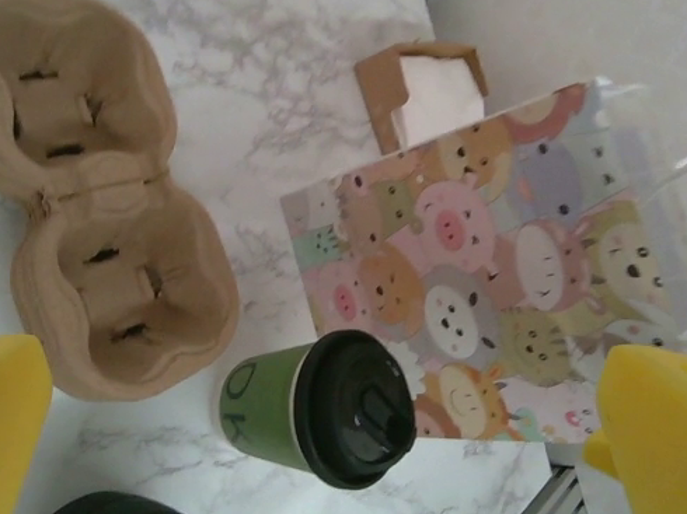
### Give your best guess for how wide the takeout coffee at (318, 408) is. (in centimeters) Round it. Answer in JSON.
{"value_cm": 8}

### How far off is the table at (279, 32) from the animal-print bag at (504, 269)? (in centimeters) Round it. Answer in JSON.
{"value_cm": 32}

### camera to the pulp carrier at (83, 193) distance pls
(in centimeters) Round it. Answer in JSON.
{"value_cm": 27}

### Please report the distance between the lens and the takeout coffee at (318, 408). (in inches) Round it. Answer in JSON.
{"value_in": 12}

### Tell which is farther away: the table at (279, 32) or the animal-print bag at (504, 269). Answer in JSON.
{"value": "table"}

